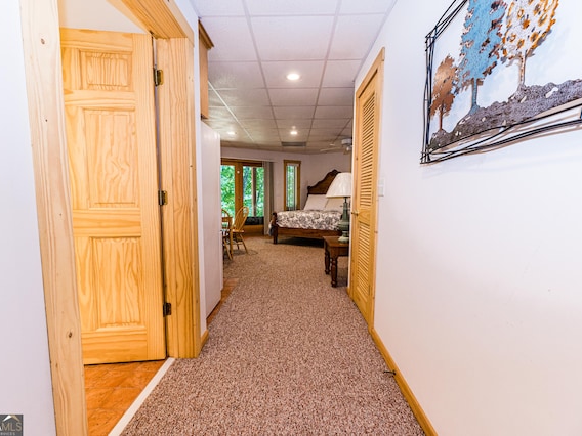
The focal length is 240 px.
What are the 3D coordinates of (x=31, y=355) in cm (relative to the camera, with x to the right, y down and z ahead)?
(-70, 37, 64)

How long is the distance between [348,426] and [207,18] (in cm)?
272

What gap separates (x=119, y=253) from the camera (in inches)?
62.6

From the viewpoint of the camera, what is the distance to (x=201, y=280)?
1.89 metres

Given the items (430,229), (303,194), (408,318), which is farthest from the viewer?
(303,194)

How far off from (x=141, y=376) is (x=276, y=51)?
107 inches

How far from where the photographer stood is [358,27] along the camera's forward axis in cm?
187

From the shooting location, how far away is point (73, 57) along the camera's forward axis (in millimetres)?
1468

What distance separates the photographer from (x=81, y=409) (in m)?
0.79

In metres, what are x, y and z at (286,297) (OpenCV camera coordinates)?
(-0.06, 0.91, 2.81)

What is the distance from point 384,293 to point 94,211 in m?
2.02

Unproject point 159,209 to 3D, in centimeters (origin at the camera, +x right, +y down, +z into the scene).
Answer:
(-87, -6, 160)

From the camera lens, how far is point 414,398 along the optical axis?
1.31 meters

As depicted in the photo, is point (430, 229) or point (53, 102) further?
point (430, 229)

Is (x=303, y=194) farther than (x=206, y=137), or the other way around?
(x=303, y=194)

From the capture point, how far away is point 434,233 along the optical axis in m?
1.16

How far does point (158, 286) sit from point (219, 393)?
775 millimetres

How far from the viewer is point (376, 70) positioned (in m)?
1.98

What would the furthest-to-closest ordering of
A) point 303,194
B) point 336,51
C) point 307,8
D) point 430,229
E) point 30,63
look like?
point 303,194, point 336,51, point 307,8, point 430,229, point 30,63

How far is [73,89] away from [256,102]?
2313 mm

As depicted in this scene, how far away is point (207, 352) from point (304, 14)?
8.27ft

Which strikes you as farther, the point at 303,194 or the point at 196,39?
the point at 303,194

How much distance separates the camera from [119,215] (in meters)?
1.56
